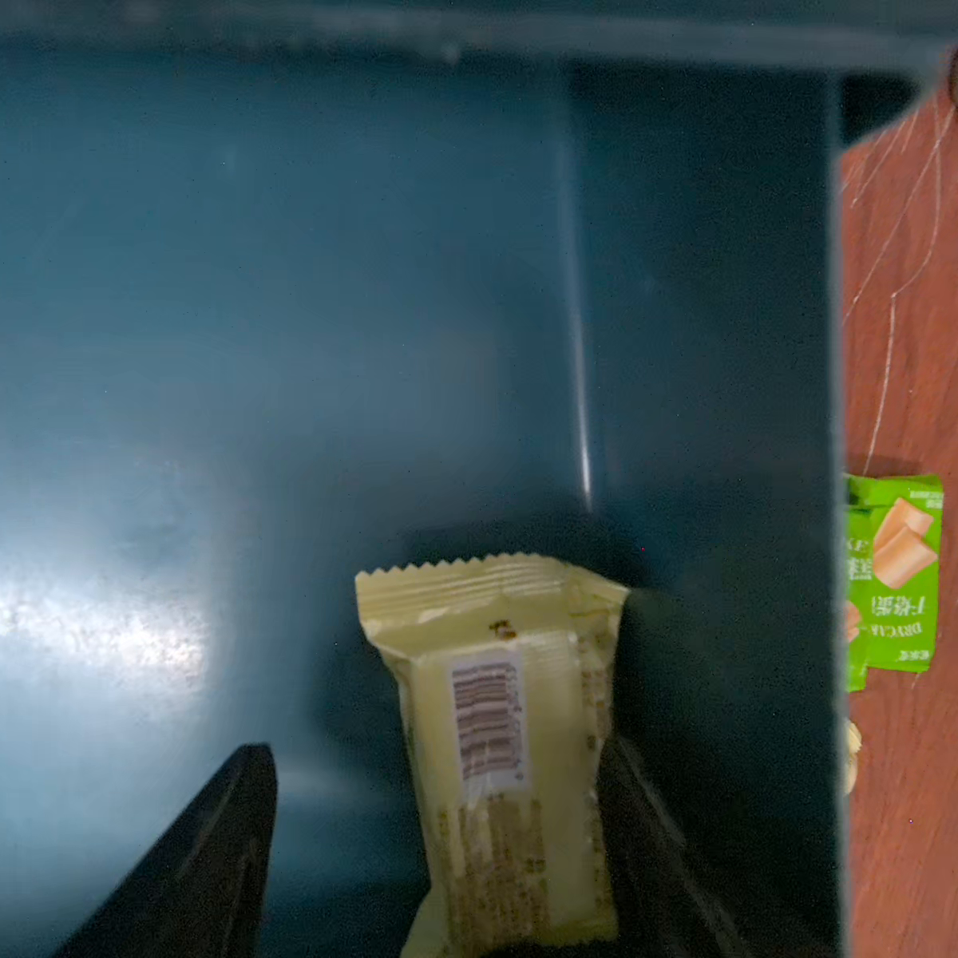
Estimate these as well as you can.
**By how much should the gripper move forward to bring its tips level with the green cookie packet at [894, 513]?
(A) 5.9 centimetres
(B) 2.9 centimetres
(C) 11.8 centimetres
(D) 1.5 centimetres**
(C)

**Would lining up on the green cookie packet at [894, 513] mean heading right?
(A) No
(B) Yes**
(B)

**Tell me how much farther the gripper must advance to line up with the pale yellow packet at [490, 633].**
1.6 centimetres.

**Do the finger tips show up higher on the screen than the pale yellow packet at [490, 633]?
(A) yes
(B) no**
(B)

